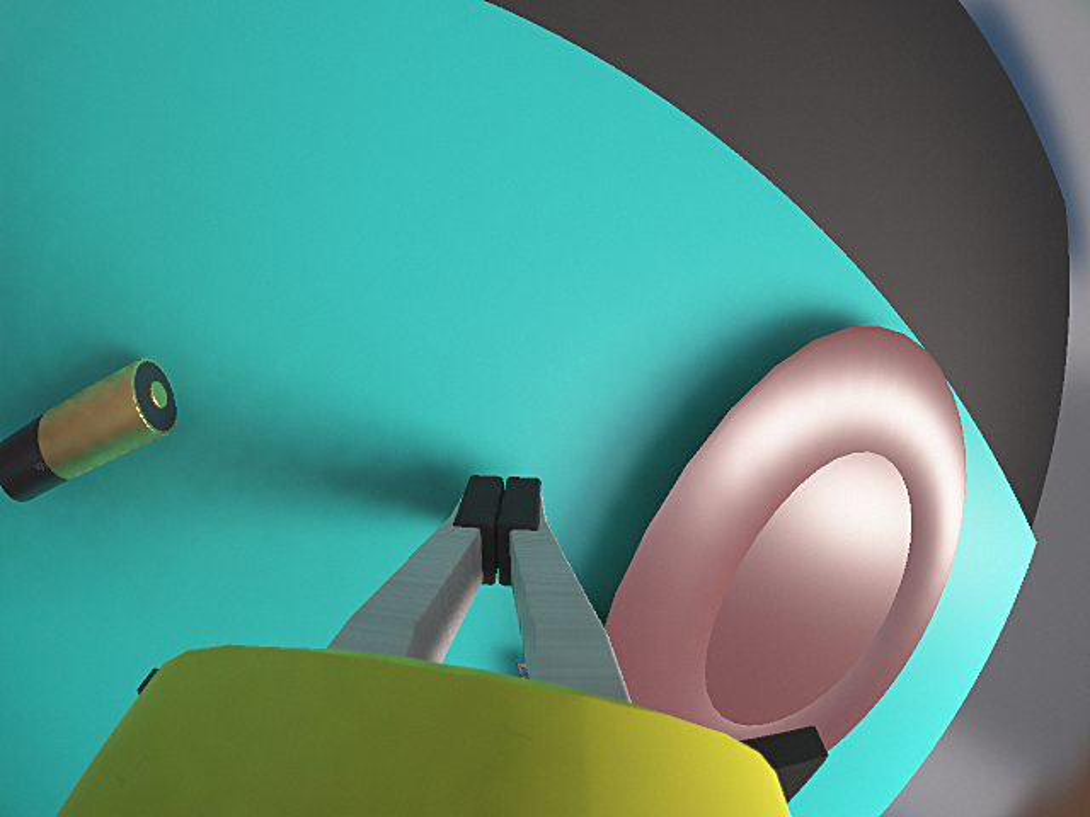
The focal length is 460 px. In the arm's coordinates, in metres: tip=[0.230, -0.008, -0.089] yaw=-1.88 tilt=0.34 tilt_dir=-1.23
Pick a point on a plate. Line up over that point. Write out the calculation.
Plate: at (799, 545)
Spot straight below the gripper: (501, 497)
Error right in the picture: about 0.116 m
Error up in the picture: about -0.028 m
Picture right, in the arm's axes = (cos(yaw), sin(yaw)) = (cos(-1.88), sin(-1.88)) = (-0.304, -0.953)
Picture up, in the arm's axes = (-sin(yaw), cos(yaw)) = (0.953, -0.304)
Move = error right * picture right + error up * picture up = 0.116 * (-0.304, -0.953) + (-0.028) * (0.953, -0.304) = (-0.062, -0.102) m
New position = tip + move = (0.230, -0.008) + (-0.062, -0.102) = (0.168, -0.110) m
Distance to move = sqrt((-0.062)^2 + (-0.102)^2) = 0.119 m
Lined up already (within 0.02 m)? 0.119 >= 0.02, so no
